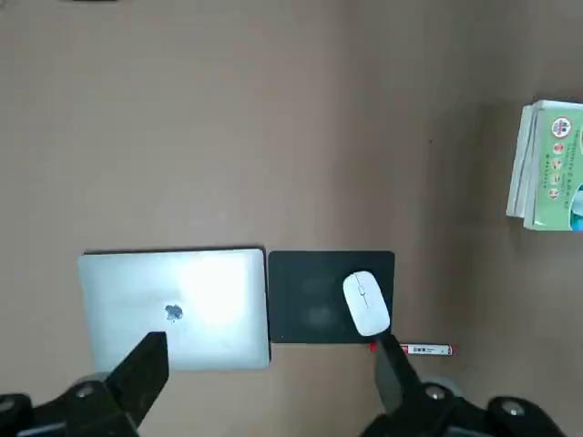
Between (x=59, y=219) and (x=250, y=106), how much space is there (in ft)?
1.19

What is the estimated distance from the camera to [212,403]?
626 millimetres

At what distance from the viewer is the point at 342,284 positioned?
0.59m

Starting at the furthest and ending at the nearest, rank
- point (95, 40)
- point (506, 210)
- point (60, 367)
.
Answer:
point (60, 367)
point (506, 210)
point (95, 40)

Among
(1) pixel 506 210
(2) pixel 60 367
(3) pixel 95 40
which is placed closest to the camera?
(3) pixel 95 40

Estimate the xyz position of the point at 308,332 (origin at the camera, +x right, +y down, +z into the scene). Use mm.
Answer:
(26, 186, 602)

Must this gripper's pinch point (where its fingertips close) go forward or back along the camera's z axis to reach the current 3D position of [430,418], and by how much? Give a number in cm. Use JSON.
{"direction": "back", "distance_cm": 7.1}

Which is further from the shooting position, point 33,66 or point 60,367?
point 60,367

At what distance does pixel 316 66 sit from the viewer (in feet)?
1.75

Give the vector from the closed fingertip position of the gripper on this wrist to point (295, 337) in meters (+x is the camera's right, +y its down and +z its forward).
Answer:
(0.013, 0.144, 0.448)

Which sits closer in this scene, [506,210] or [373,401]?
[506,210]

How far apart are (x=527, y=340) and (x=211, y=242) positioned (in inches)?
22.33

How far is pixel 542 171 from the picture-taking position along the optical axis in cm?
51.5

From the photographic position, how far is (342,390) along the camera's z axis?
24.48 inches

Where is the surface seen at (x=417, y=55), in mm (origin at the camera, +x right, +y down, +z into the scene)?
(189, -255, 531)

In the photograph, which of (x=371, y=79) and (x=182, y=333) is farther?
(x=182, y=333)

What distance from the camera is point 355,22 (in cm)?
52.4

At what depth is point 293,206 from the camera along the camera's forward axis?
1.865 feet

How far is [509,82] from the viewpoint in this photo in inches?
21.19

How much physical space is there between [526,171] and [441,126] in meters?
0.14

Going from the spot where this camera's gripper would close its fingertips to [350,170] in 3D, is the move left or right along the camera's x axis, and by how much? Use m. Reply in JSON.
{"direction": "right", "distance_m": 0.099}

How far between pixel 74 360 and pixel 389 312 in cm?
55.2

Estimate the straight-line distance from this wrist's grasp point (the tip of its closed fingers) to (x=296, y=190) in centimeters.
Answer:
42.1

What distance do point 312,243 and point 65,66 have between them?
0.47 m

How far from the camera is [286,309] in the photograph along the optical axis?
59.4 cm

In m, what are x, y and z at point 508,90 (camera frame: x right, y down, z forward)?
(0.333, -0.205, 0.540)

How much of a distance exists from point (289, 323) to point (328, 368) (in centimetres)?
10.9
